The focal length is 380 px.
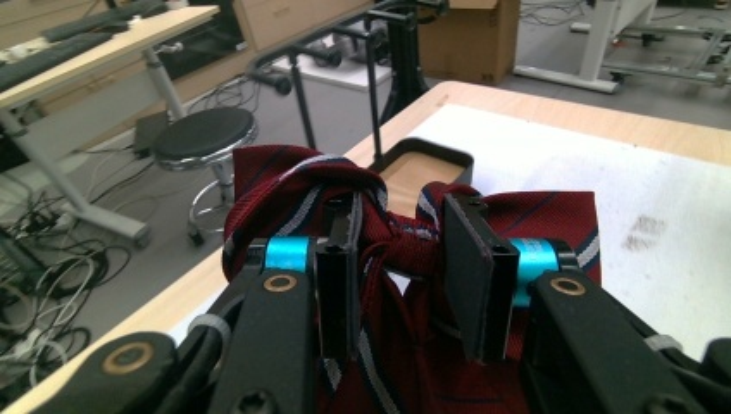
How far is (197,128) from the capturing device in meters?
1.14

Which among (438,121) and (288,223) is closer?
(288,223)

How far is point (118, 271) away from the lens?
133.1 centimetres

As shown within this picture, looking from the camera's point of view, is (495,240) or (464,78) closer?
(495,240)

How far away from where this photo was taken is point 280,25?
272.0cm

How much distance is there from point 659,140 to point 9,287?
5.676 feet

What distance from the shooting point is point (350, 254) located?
75mm

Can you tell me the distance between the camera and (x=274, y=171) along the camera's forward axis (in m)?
0.12

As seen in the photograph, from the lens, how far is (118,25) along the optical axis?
131.0cm

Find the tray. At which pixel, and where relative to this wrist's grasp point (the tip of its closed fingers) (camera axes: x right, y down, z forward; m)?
[462, 159], offset (0.101, -0.061, 0.312)

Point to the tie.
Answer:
(392, 233)

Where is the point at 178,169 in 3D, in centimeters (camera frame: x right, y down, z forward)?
(-52.3, -10.4, 104.1)

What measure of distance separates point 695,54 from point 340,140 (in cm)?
180.7

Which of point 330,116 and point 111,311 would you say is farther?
point 330,116

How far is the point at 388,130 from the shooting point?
57.0 cm

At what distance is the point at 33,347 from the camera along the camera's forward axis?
3.667 feet

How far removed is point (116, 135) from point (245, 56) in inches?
39.50

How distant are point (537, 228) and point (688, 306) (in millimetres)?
273

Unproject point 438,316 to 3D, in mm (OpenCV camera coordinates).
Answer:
(21, 32, 109)
